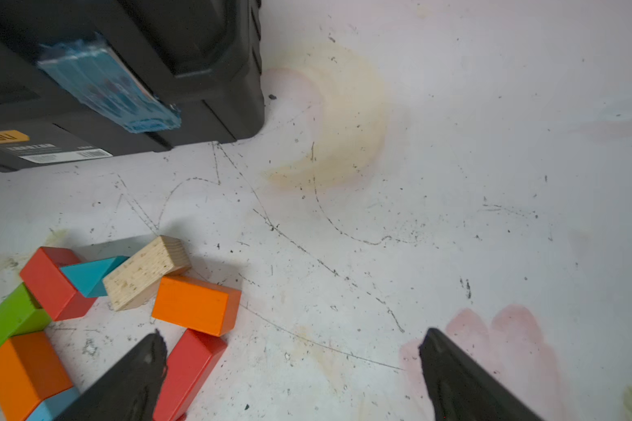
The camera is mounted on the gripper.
Query: What's the sideways correction so the jaws line up with the orange brick at x=193, y=303?
[A] 7.5 centimetres to the left
[B] 7.5 centimetres to the right
Result: [A]
Query: How far does the hand have to reach forward to get level with the orange brick at x=193, y=303?
[A] 17.1 centimetres
[B] 9.1 centimetres
[C] 4.8 centimetres
[D] 2.6 centimetres
Result: [B]
Query: What's the spacing between the jaw tips and the blue brick at x=85, y=274?
[A] 32.7 centimetres
[B] 22.2 centimetres
Result: [B]
